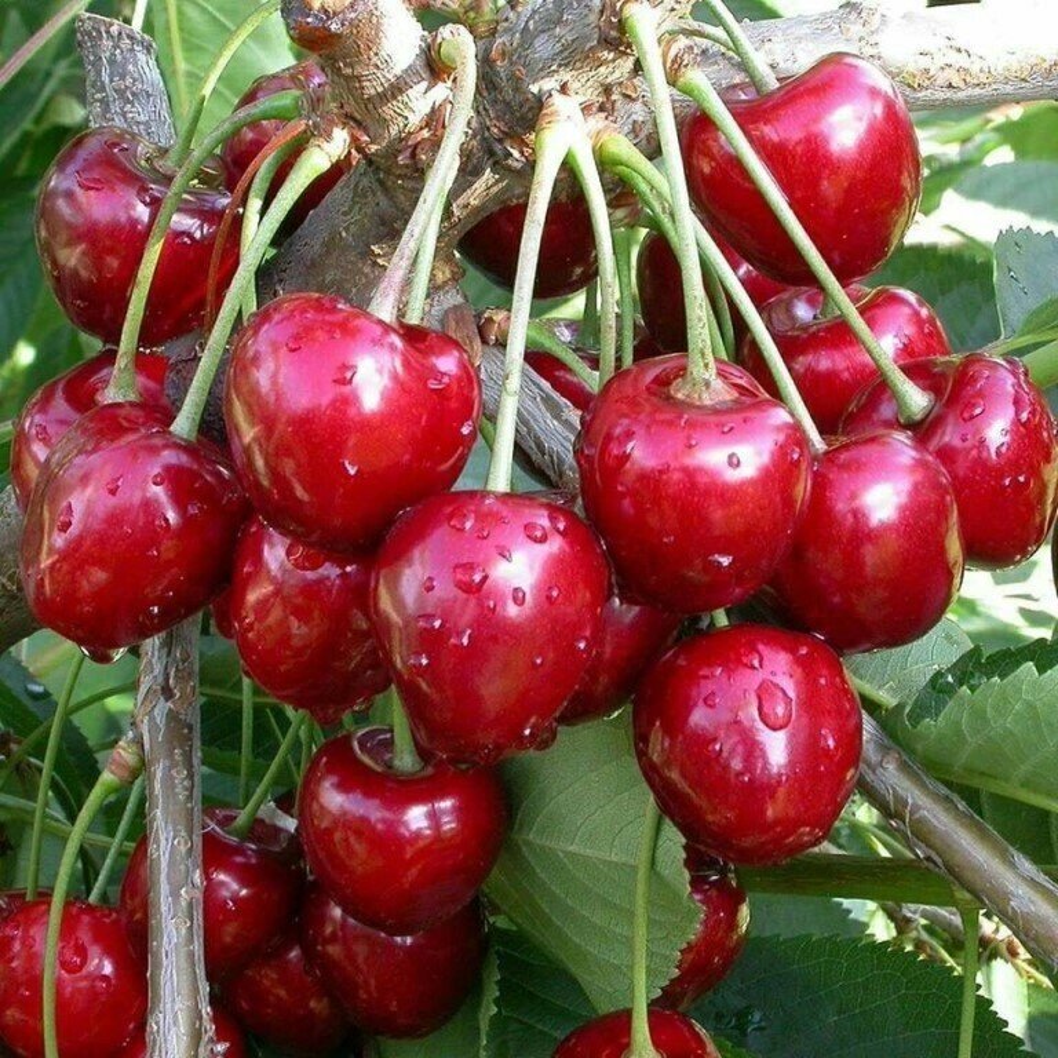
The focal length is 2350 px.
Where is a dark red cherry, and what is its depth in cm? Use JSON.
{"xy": [486, 619], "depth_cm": 22.7}
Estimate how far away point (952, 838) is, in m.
0.248
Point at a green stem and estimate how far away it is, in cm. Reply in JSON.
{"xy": [250, 267], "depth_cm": 24.3}
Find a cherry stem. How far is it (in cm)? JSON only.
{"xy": [805, 244], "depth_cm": 24.7}
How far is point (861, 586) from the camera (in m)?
0.244
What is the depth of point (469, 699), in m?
0.230
